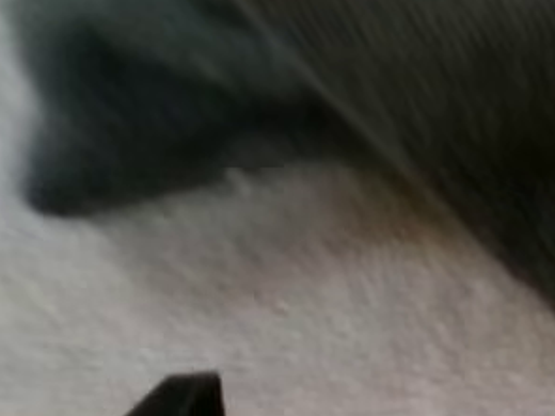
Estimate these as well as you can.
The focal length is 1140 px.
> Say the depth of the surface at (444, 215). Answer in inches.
~8 in
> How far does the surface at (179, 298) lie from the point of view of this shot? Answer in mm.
~233 mm
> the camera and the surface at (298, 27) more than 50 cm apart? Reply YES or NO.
NO
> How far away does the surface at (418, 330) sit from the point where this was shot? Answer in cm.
~22 cm
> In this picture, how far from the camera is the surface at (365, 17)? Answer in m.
~0.19 m
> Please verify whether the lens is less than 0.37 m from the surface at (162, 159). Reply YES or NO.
YES
